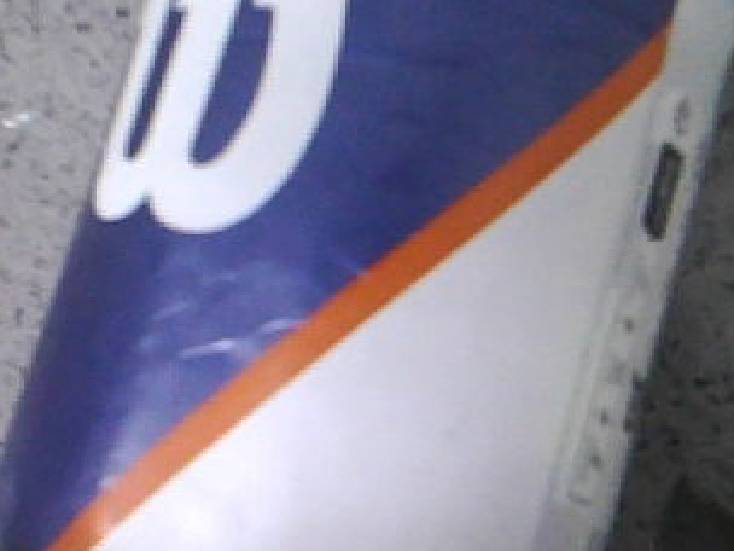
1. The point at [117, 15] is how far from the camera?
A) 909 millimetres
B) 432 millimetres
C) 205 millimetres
C
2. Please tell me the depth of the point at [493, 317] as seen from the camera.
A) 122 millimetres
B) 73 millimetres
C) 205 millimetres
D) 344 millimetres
A
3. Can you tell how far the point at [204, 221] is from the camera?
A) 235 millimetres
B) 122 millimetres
B
